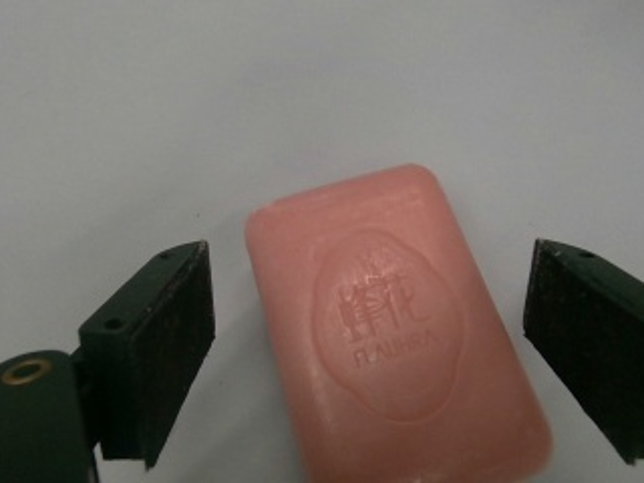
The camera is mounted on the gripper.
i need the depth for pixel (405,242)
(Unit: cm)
10.4 cm
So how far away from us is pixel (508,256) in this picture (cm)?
13.1 cm
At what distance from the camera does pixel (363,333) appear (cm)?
9.6 cm
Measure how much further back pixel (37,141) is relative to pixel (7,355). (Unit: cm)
2.8 cm
